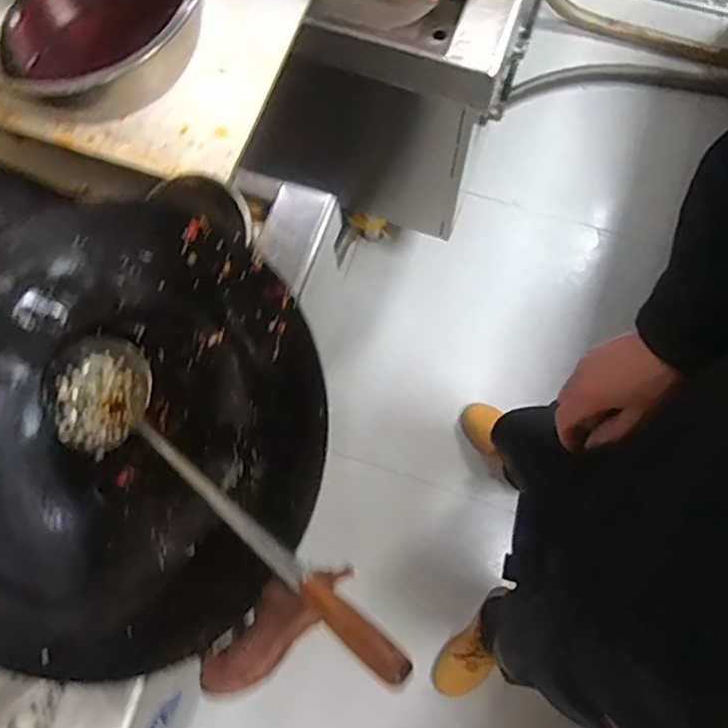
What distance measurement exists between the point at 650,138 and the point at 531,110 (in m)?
0.323

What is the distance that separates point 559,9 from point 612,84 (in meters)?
0.276

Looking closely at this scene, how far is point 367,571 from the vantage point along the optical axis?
149.0cm

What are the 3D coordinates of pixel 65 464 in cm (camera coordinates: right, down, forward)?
(-33.3, 11.2, 68.7)

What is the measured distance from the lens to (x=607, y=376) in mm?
478

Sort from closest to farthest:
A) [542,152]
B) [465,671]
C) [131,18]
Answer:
1. [131,18]
2. [465,671]
3. [542,152]

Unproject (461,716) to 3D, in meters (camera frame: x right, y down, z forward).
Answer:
(0.249, 0.899, 1.570)

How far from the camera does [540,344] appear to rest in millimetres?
1672

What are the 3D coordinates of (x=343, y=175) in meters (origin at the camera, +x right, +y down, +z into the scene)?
(-0.047, -0.441, 1.436)

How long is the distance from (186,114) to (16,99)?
22.4cm

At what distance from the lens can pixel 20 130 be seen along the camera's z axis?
0.871 meters

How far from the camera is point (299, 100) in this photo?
4.134 feet

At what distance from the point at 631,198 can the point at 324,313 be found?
874 millimetres

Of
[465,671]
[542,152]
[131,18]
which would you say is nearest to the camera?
[131,18]

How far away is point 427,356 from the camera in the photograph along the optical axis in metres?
1.624

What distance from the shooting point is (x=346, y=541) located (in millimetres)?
1488

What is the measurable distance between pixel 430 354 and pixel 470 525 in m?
0.446

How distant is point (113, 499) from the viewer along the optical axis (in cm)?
68.5

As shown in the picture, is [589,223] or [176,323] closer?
[176,323]

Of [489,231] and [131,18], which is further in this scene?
[489,231]

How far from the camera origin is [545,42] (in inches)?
70.30
